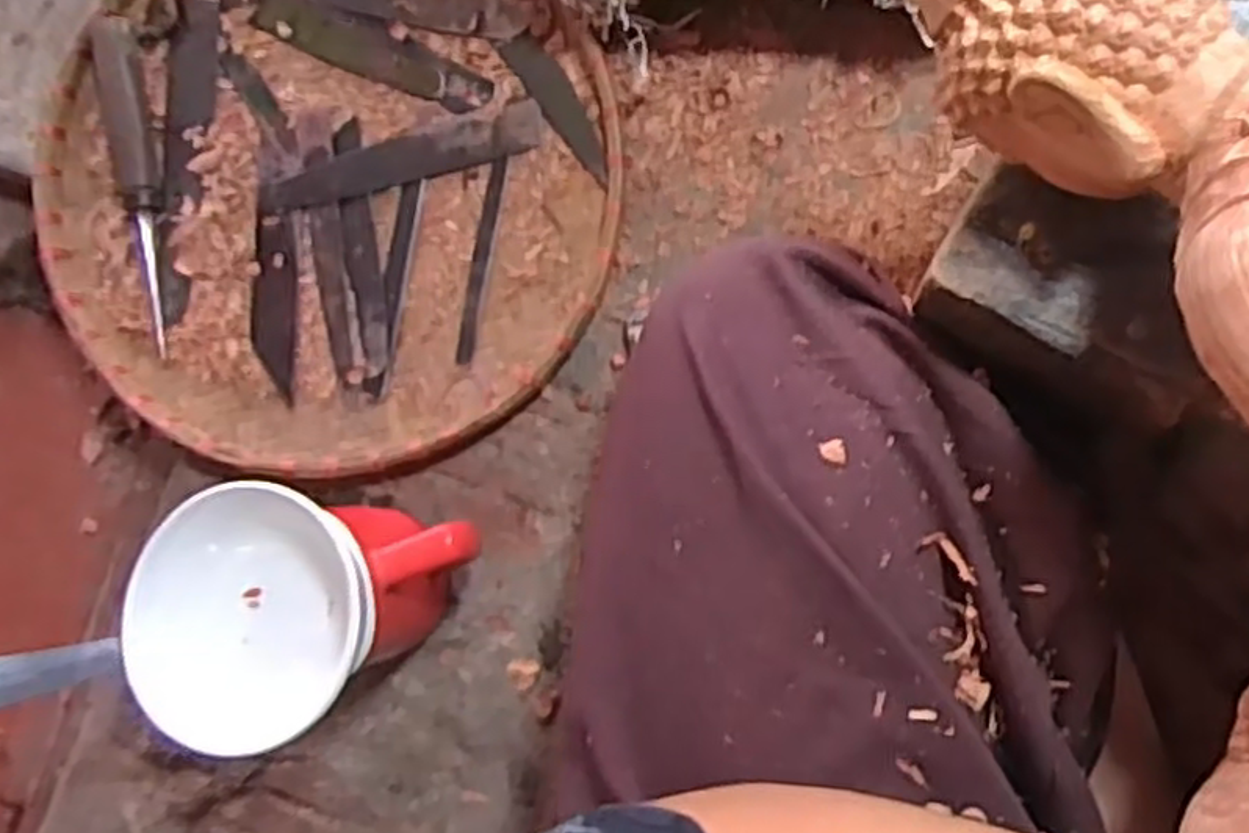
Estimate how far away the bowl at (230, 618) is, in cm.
41.2
